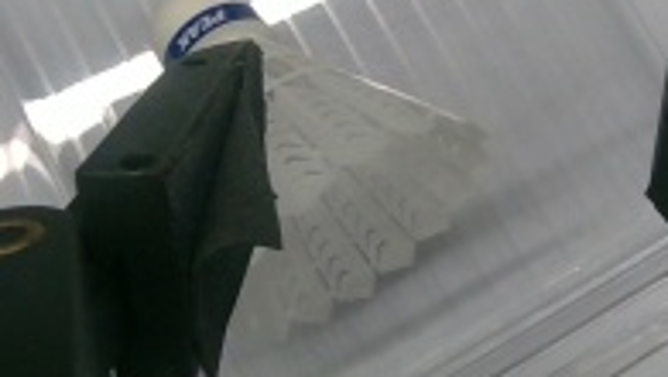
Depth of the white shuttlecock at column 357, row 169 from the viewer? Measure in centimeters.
Approx. 17.8 cm
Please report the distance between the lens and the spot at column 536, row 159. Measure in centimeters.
Approx. 18.8 cm
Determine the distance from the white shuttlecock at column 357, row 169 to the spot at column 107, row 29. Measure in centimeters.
Approx. 7.7 cm
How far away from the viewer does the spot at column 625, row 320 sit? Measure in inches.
Approx. 7.1 in
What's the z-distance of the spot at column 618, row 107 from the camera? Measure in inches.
Approx. 7.4 in
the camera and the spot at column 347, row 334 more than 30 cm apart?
No
